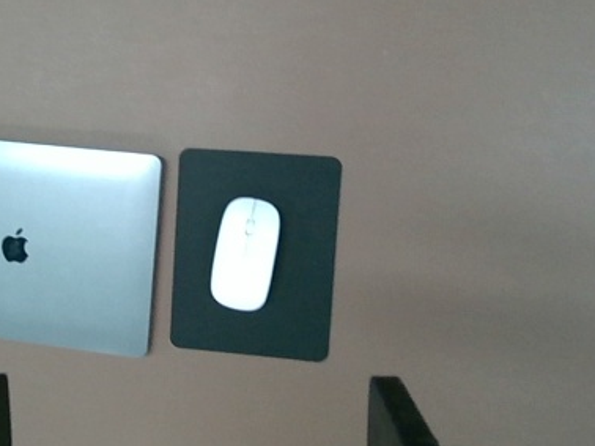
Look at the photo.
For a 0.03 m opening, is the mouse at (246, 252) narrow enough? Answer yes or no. No.
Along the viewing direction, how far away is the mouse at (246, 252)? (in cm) I'd estimate 60.7 cm.
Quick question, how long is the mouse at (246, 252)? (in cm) It's 11.3 cm long.
